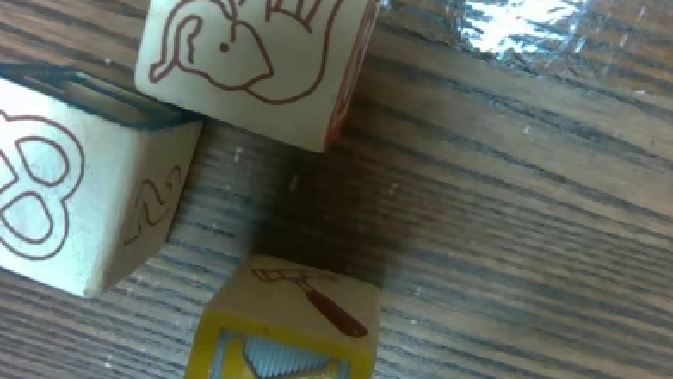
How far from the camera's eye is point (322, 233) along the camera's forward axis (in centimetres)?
12.0

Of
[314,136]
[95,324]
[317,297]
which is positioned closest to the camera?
[314,136]

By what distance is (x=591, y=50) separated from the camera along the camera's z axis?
0.351 ft

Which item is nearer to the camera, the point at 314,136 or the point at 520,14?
the point at 314,136

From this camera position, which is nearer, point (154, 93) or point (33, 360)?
point (154, 93)

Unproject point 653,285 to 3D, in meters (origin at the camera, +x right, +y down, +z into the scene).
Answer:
(0.068, 0.020, 0.114)

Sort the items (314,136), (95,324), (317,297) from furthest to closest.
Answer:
(95,324), (317,297), (314,136)

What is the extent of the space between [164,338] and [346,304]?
0.157ft

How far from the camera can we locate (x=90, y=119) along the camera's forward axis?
8.8 cm

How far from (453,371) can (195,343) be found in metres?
0.060

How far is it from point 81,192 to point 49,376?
66 mm

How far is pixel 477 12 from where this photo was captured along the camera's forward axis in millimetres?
108

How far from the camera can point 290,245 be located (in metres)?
0.121

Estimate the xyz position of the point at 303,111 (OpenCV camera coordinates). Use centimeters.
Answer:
(-0.5, -1.2, 8.4)

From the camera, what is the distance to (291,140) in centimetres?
8.6

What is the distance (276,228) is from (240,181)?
1.2cm

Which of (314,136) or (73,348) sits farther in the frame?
(73,348)

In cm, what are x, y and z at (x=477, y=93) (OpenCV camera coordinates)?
(2.8, -1.9, 11.1)

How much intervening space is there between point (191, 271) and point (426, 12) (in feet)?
0.241

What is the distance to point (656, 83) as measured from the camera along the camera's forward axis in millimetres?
107

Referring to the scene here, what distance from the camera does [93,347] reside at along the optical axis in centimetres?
13.1

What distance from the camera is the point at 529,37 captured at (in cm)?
10.8

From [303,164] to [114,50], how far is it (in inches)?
1.75
